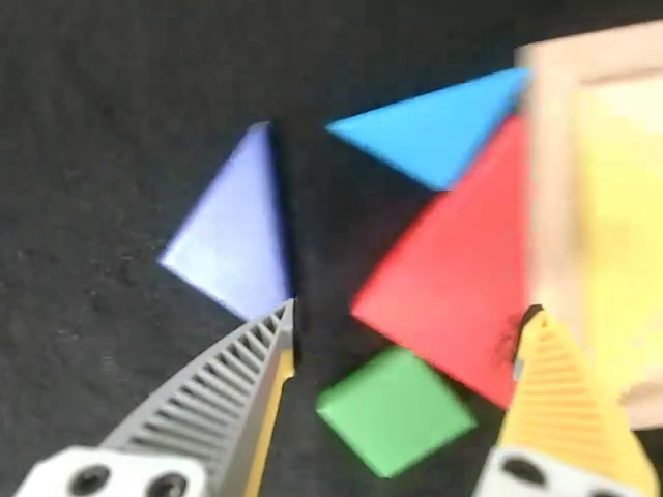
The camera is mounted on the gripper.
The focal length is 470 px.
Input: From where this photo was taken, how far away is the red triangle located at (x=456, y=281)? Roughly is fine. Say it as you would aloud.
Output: Twelve centimetres
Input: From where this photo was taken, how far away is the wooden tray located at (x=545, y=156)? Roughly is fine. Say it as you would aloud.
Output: Twelve centimetres
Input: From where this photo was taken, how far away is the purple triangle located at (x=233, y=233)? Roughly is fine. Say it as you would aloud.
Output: Thirteen centimetres
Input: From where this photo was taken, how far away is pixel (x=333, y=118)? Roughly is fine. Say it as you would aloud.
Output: Twelve centimetres
